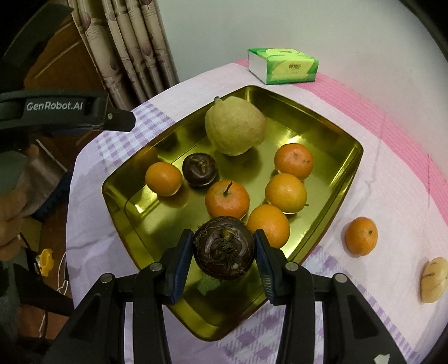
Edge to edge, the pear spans 66 mm.
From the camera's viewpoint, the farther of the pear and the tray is the pear.
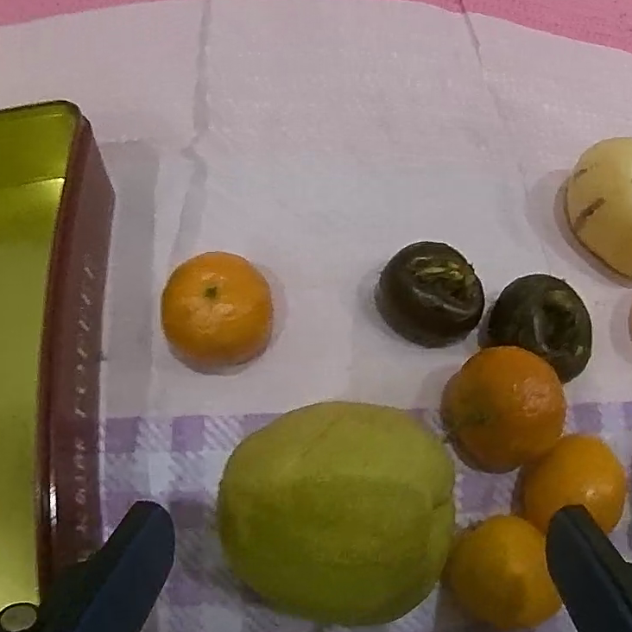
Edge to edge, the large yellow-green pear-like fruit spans 63 mm.
